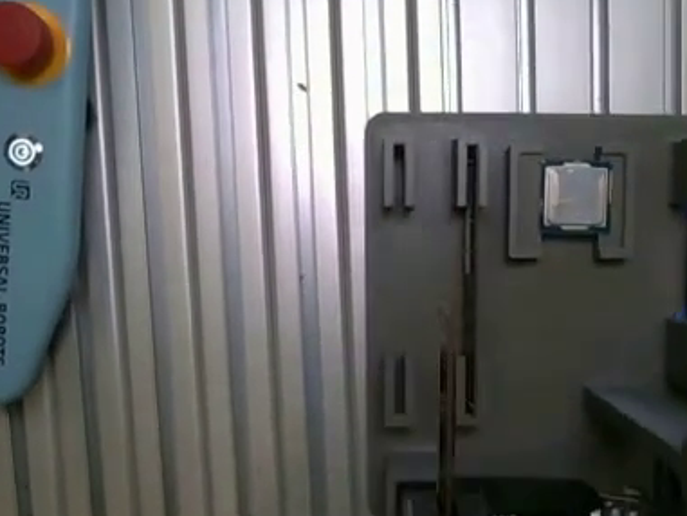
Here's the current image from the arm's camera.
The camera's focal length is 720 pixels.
Prompt: Counting sideways only, which of the ram or the small square chip at <576, 197> sits farther from the left side of the frame?
Response: the small square chip

Prompt: Suppose a toss meant for the ram hit the small square chip at <576, 197> instead. Did it go wide to the left or right of the target, as seen by the camera?
Response: right

Prompt: Ranking the objects by how close they appear to the image's bottom edge, closest first, does the ram rank above the small square chip at <576, 197>?
Response: yes

